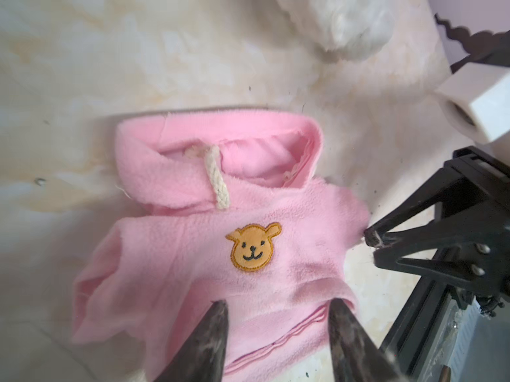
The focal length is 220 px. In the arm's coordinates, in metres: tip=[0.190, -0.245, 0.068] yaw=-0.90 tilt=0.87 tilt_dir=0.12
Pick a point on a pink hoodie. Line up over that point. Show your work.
Pink hoodie: at (258, 254)
Spot straight below the gripper: (228, 294)
Error right in the picture ≈ 0.019 m
Error up in the picture ≈ 0.022 m
Picture right, in the arm's axes = (cos(yaw), sin(yaw)) = (cos(-0.90), sin(-0.90)) = (0.622, -0.783)
Picture up, in the arm's axes = (-sin(yaw), cos(yaw)) = (0.783, 0.622)
Move = error right × picture right + error up × picture up = 0.019 × (0.622, -0.783) + 0.022 × (0.783, 0.622) = (0.029, -0.001) m
Goal = tip + move = (0.190, -0.245) + (0.029, -0.001) = (0.219, -0.246) m
Length of the move = √(0.029² + (-0.001)²) = 0.029 m
Already lined up (within 0.02 m)? 0.029 ≥ 0.02, so no
